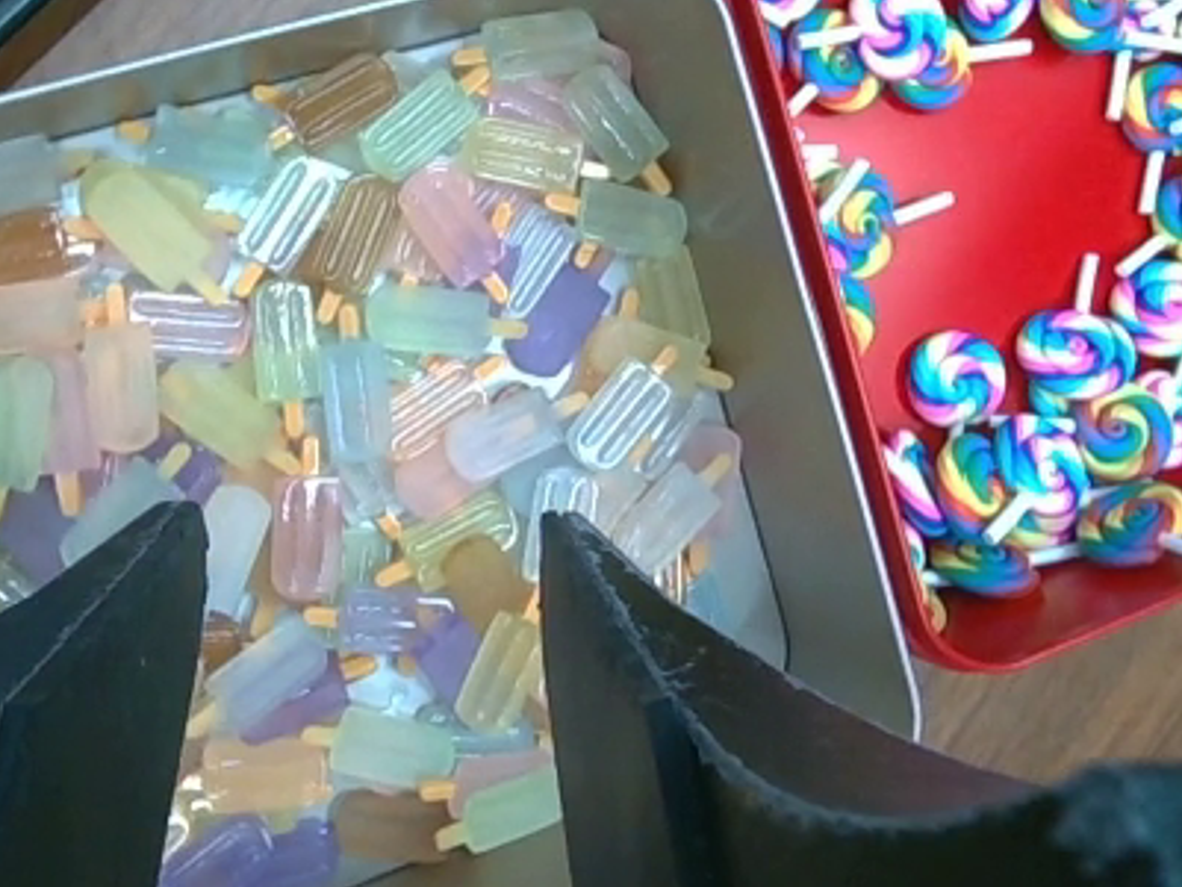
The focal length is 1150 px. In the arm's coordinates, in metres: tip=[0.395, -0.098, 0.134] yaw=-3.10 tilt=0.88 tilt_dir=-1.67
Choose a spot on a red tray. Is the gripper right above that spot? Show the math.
Red tray: at (1027, 154)
Where the gripper would land: (312, 467)
Offset right in the picture ≈ 0.189 m
Offset up in the picture ≈ 0.079 m
Picture right, in the arm's axes = (cos(yaw), sin(yaw)) = (cos(-3.10), sin(-3.10)) = (-0.999, -0.042)
Picture up, in the arm's axes = (-sin(yaw), cos(yaw)) = (0.042, -0.999)
Move = offset right × picture right + offset up × picture up = 0.189 × (-0.999, -0.042) + 0.079 × (0.042, -0.999) = (-0.185, -0.087) m
New position = tip + move = (0.395, -0.098) + (-0.185, -0.087) = (0.210, -0.185) m
Length of the move = √((-0.185)² + (-0.087)²) = 0.204 m
Lined up (within 0.02 m)? 0.204 ≥ 0.02, so no
